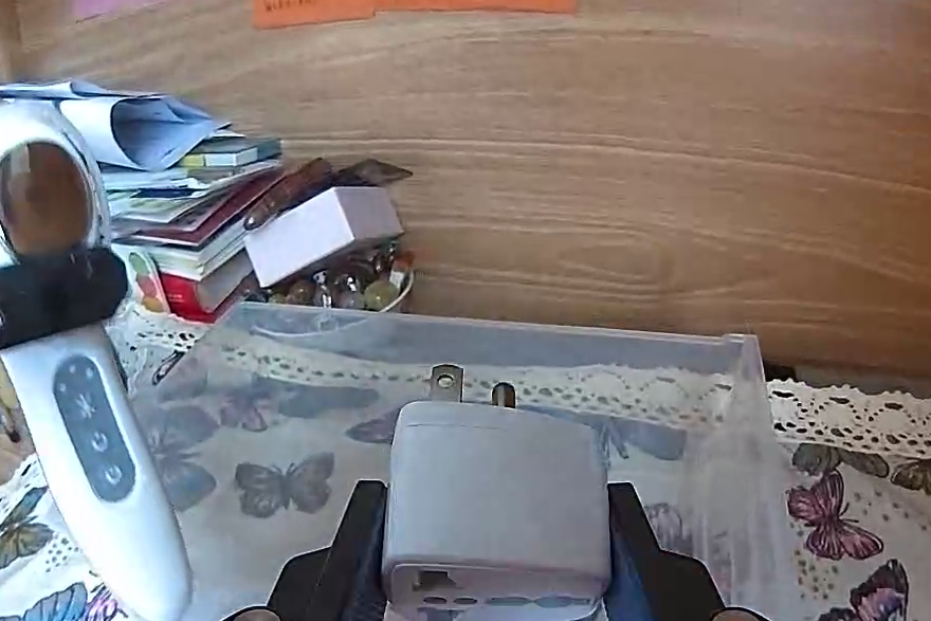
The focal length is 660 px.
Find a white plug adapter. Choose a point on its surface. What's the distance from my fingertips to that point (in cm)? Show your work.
Where the fingertips would meet: at (496, 526), depth ≈ 12.9 cm
White plug adapter: at (497, 533), depth ≈ 9.3 cm
Forward = object depth − fingertip depth = 9.3 − 12.9 = -3.6 cm
Right of the fingertips ≈ 0.0 cm
Down from the fingertips ≈ -0.9 cm
Straight-line distance = √(forward² + right² + down²) = √((-3.6)² + 0.0² + (-0.9)²) = 3.7 cm
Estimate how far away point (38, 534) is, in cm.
27.8
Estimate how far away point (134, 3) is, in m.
0.38
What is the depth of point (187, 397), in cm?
35.8
